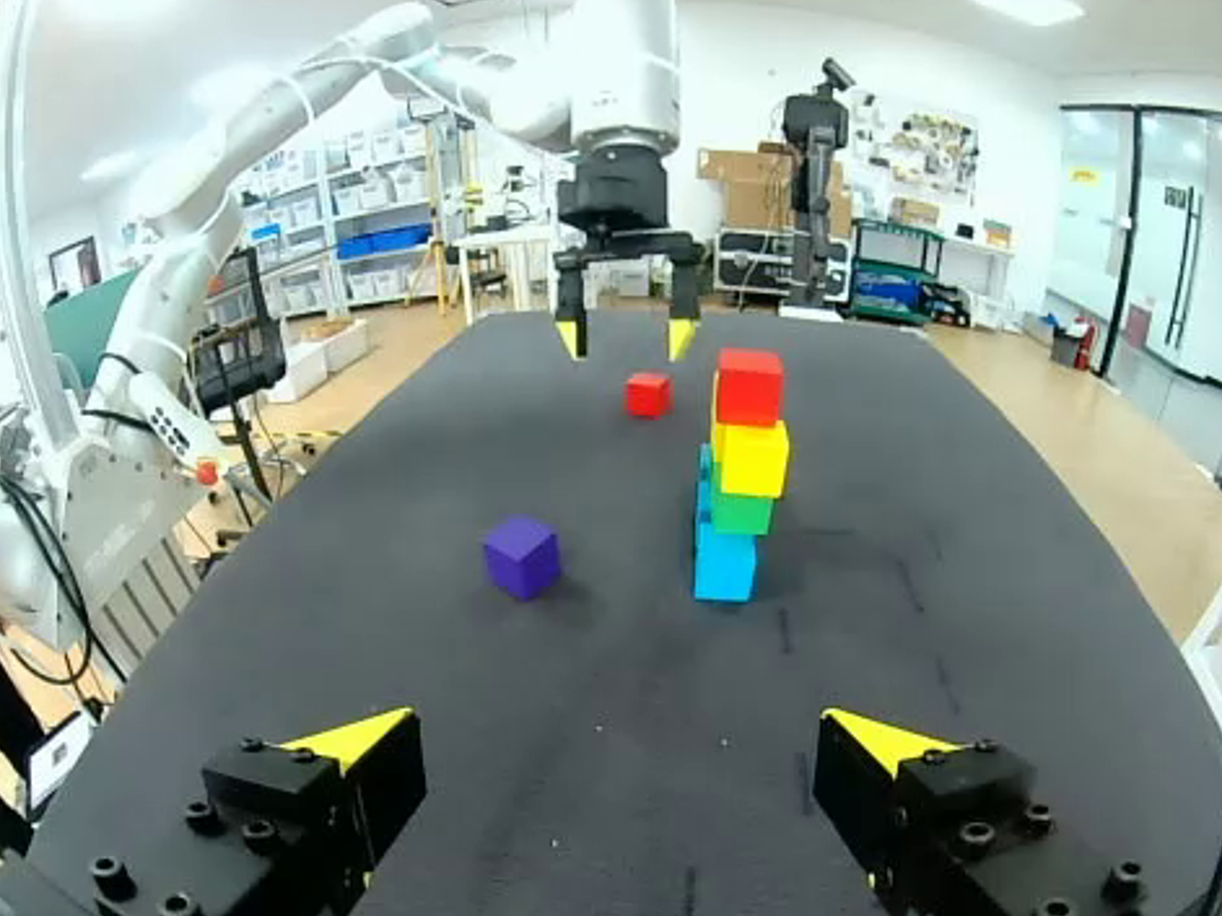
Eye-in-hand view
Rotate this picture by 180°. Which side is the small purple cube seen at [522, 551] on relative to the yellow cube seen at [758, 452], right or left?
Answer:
right
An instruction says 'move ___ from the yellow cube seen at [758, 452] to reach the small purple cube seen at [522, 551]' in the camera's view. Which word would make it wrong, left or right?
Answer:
right
